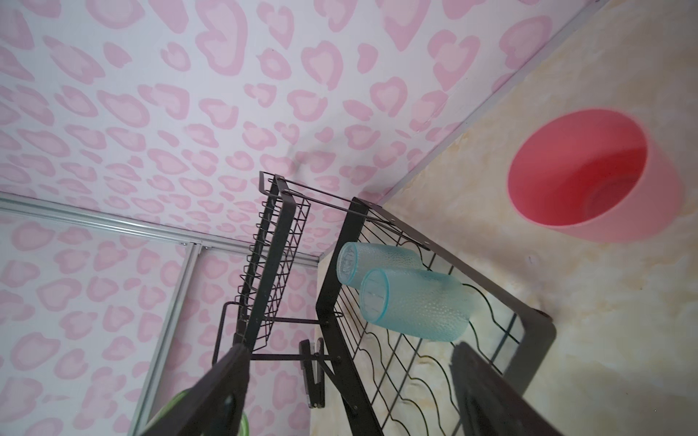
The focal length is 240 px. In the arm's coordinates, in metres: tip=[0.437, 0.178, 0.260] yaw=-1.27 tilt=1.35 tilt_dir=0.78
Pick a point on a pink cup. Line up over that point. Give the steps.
Pink cup: pixel (589, 189)
Spot straight below the gripper: (630, 371)
Gap right in the image ≈ 0.041 m, after correcting for the viewing angle (in raw pixels, the point is left of the landing spot)
Gap up in the image ≈ 0.133 m
Image right, in the arm's axes = (cos(yaw), sin(yaw)) = (cos(-1.27), sin(-1.27)) = (0.296, -0.955)
Image up, in the arm's axes = (-sin(yaw), cos(yaw)) = (0.955, 0.296)
Move = gap right * image right + gap up * image up = 0.041 * (0.296, -0.955) + 0.133 * (0.955, 0.296) = (0.139, 0.000) m
New position = tip + move = (0.437, 0.178) + (0.139, 0.000) = (0.576, 0.178) m
Distance to move = sqrt(0.139^2 + 0.000^2) = 0.139 m
Lined up before moving (within 0.02 m)? 0.139 >= 0.02, so no
